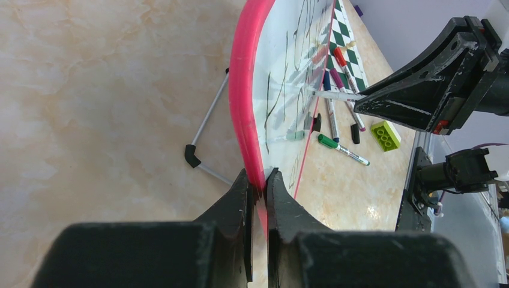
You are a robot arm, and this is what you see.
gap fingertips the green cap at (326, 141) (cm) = 30.7
